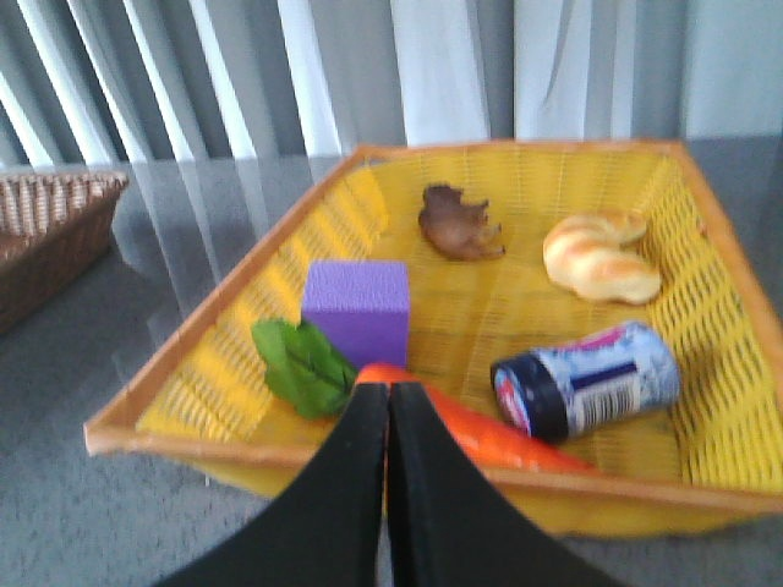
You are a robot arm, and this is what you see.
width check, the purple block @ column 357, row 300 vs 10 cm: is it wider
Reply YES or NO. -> NO
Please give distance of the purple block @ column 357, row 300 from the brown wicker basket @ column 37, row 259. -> ~32.4 cm
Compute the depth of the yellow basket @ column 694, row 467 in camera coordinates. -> ~28.0 cm
